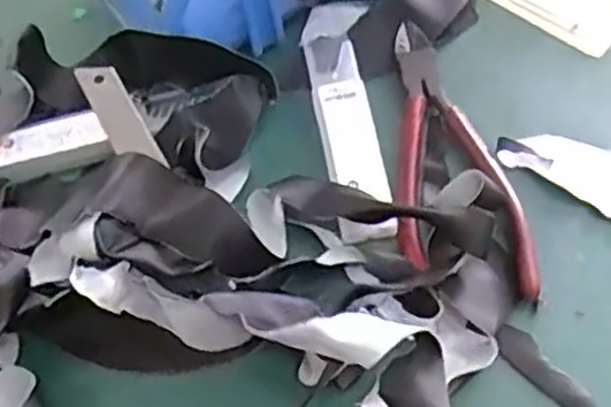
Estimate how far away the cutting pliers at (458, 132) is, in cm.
36.3
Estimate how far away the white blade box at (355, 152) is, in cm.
36.9
